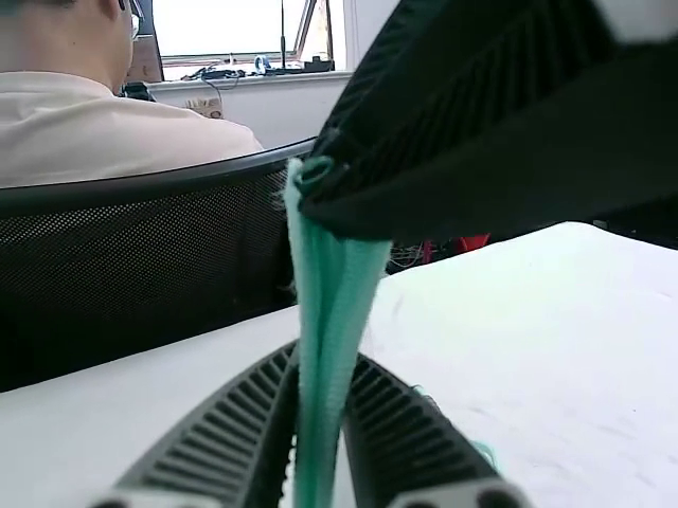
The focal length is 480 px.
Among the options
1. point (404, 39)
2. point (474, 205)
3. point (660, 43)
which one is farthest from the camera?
point (404, 39)

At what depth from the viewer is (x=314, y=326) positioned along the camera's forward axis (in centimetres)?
10.9

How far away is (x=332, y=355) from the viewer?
0.110 m

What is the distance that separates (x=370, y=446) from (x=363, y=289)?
1.24 inches

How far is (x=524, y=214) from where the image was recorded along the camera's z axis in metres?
0.069

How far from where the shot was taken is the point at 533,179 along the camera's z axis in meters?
0.063

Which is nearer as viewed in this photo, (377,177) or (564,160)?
(564,160)

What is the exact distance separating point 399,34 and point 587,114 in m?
0.060

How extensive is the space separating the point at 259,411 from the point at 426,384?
0.809 ft

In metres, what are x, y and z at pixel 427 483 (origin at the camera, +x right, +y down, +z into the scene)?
(0.017, 0.040, 0.081)

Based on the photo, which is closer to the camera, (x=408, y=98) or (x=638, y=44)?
(x=638, y=44)

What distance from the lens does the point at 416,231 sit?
0.280 feet

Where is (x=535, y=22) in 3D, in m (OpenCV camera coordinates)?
(0.027, -0.030, 0.064)

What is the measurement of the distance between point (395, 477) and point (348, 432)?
0.063 feet

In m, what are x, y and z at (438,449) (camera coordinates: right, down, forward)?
(0.020, 0.037, 0.088)

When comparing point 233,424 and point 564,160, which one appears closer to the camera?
point 564,160

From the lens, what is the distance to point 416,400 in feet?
0.341

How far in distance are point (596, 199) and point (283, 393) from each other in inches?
2.97

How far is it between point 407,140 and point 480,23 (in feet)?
0.125

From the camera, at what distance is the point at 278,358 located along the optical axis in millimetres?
121

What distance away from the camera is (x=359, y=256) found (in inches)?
4.10

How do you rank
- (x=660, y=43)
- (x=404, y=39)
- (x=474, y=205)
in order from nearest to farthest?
(x=660, y=43)
(x=474, y=205)
(x=404, y=39)

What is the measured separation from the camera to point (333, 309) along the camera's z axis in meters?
0.107
